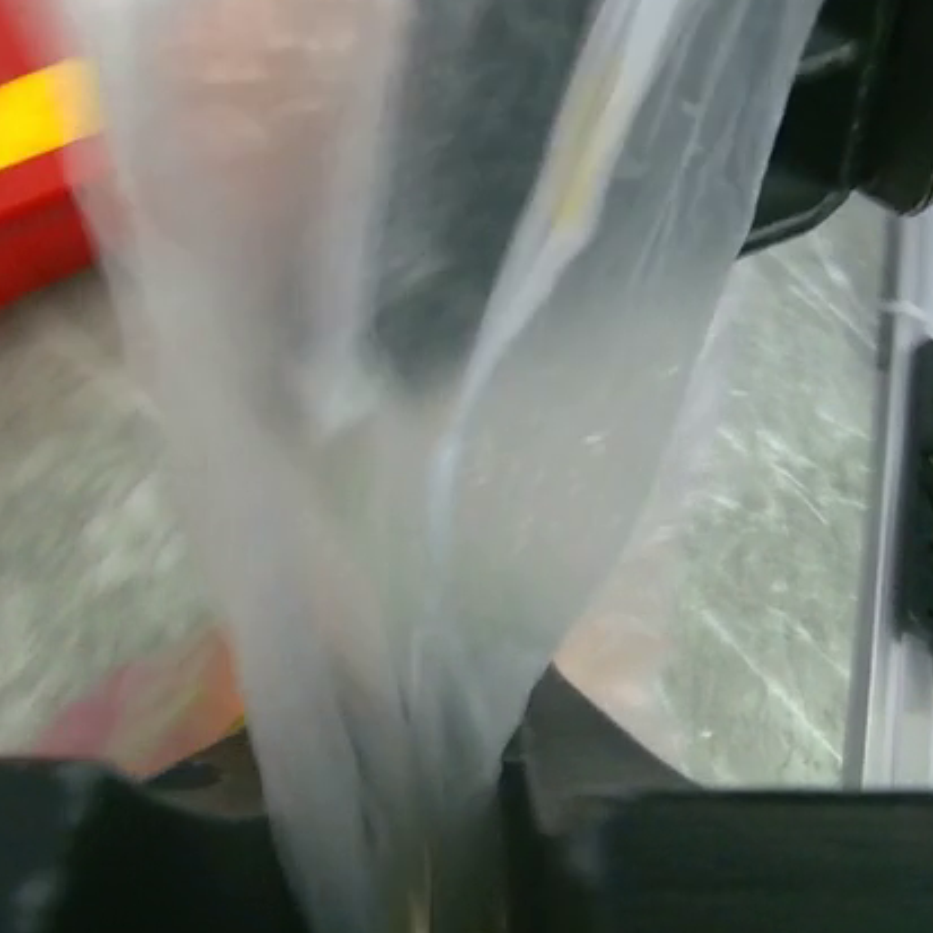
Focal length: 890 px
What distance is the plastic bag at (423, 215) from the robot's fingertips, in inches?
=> Looks like 2.9 in.
